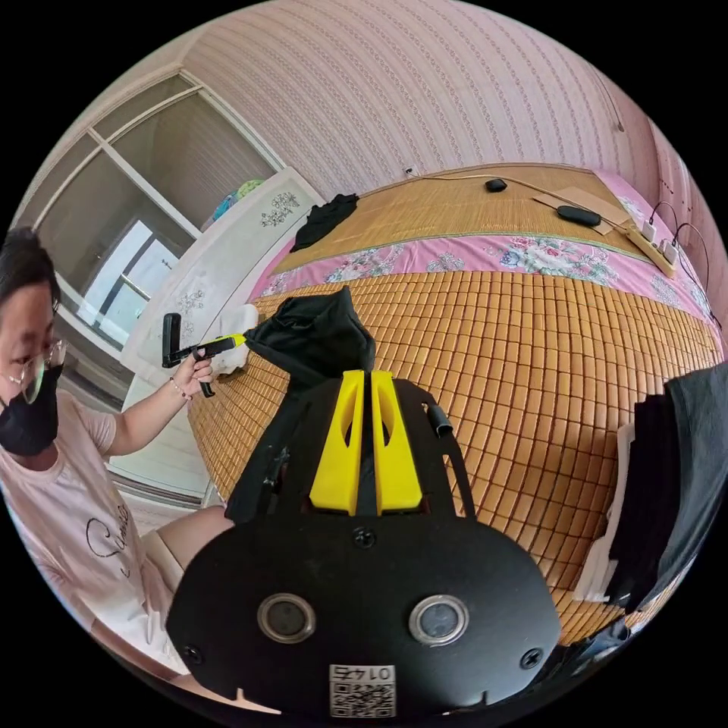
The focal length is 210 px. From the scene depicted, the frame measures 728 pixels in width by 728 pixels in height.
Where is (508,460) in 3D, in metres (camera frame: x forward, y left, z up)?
(0.226, -0.187, -0.117)

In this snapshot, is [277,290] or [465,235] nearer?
[465,235]

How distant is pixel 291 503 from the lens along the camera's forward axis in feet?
0.180

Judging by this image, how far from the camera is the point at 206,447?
62.0cm

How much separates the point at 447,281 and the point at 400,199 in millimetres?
727

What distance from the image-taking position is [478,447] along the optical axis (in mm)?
255

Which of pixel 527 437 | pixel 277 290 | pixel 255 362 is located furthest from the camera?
pixel 277 290

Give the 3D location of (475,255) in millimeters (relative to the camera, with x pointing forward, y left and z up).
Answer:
(418, -260, 274)

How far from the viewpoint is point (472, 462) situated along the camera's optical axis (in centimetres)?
25.0

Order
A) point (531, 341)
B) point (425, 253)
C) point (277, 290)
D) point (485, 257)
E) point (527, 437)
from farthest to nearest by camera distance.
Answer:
1. point (277, 290)
2. point (425, 253)
3. point (485, 257)
4. point (531, 341)
5. point (527, 437)

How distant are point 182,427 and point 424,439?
1.628 metres

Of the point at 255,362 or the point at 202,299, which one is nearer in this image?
the point at 255,362

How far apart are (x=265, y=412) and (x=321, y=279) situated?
0.506 meters

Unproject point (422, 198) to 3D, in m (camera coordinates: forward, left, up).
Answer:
(0.703, -0.237, 0.730)

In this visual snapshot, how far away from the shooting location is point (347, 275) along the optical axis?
0.647m

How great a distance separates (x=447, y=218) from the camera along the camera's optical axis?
0.543m

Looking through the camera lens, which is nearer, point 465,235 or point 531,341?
point 531,341

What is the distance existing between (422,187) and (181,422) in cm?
193.7

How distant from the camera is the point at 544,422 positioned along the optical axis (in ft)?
0.722

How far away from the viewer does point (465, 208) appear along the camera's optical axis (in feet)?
1.728

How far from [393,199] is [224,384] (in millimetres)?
1148

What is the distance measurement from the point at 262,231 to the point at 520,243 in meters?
1.377

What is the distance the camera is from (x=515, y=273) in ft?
1.121
